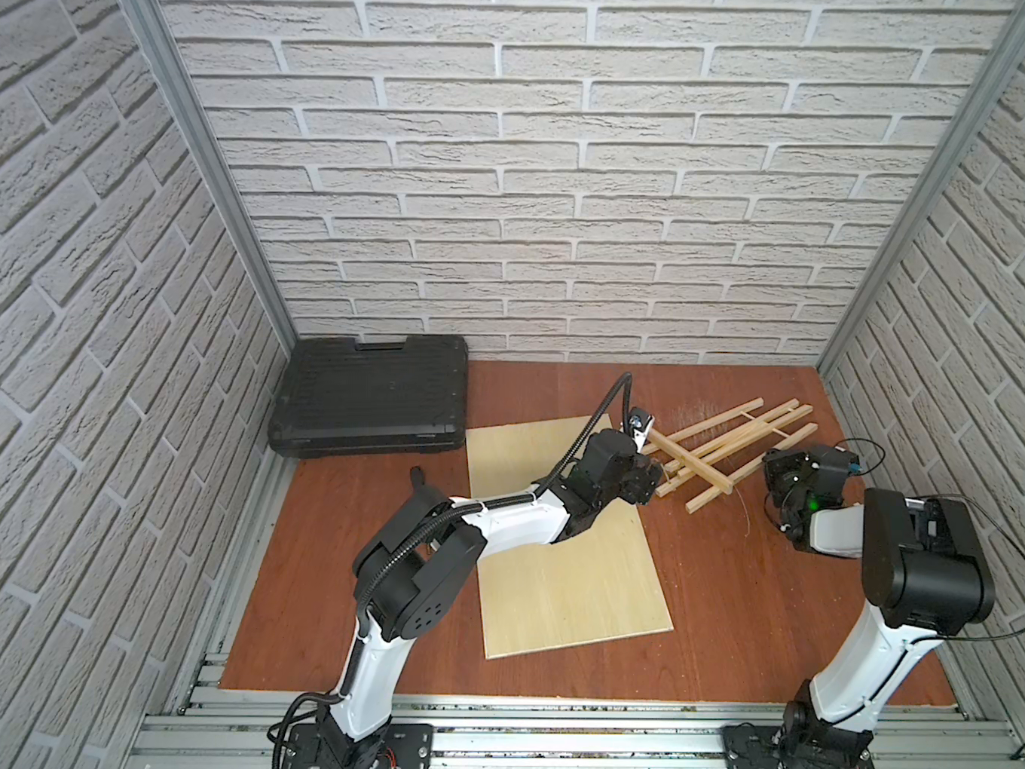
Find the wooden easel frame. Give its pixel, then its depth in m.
(723, 449), 1.048 m
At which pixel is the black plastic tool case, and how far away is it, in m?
(341, 398), 1.073 m
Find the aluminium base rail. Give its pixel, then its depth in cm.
(500, 740), 77.6 cm
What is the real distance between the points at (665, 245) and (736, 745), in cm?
83.7
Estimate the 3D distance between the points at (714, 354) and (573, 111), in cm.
62.5
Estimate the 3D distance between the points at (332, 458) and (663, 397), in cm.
69.7
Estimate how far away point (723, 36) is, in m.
0.770
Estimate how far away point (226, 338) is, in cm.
97.2
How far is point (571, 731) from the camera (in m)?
0.788
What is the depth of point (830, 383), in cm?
126.0
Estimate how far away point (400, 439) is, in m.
1.043
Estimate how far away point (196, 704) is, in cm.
82.3
